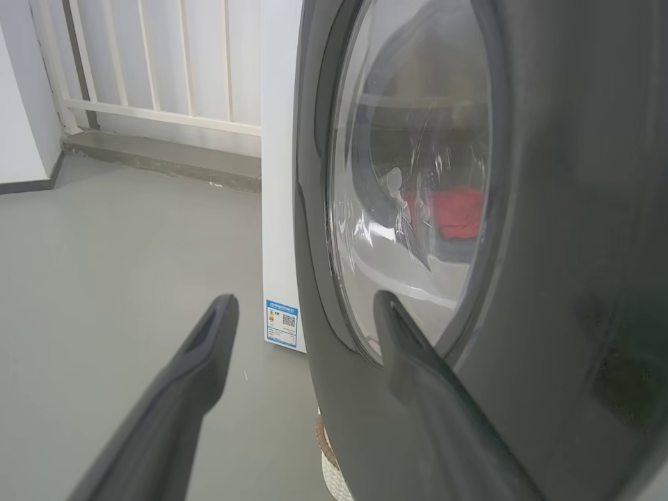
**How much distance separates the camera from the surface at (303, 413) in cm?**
57.3

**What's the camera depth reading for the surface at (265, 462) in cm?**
49.6

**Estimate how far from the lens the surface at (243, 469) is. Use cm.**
48.0

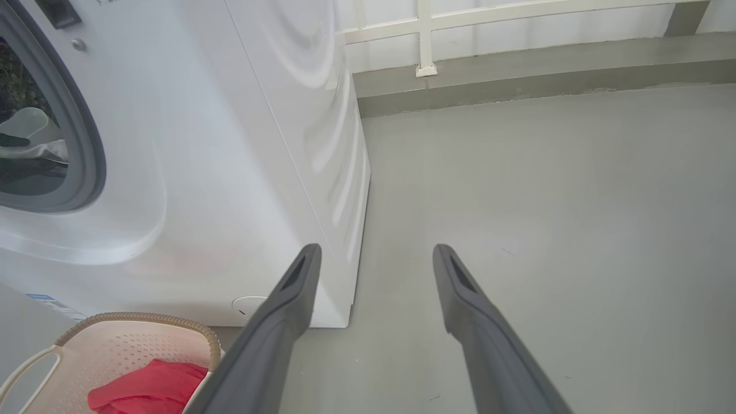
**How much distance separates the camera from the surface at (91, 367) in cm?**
41.7

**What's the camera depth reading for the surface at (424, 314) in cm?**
47.4

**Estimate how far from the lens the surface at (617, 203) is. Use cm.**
55.6

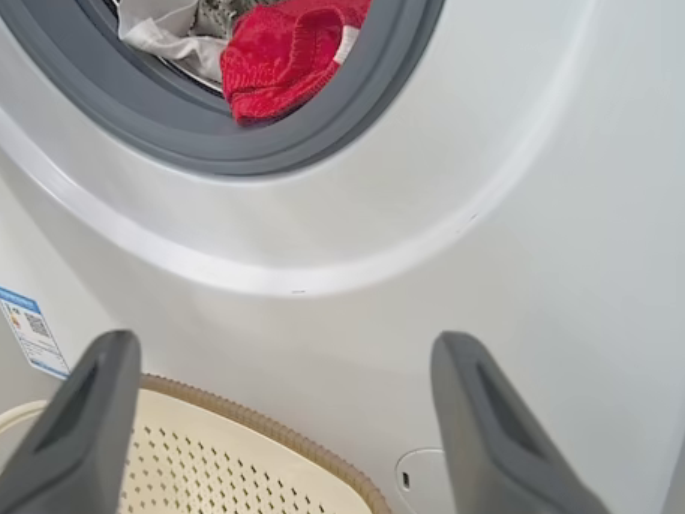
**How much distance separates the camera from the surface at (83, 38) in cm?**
49.5

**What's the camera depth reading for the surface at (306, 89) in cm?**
43.5

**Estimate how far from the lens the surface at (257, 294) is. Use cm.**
47.6

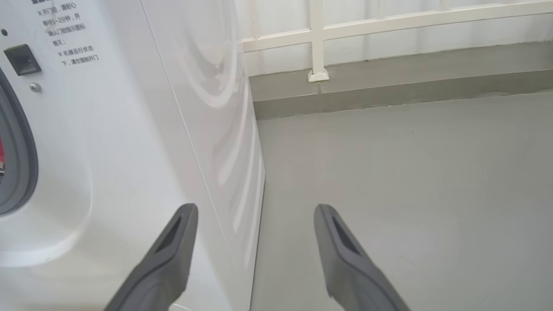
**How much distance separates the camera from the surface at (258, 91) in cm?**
114.4

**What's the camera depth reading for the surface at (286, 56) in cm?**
121.3

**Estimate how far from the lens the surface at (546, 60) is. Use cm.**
102.9

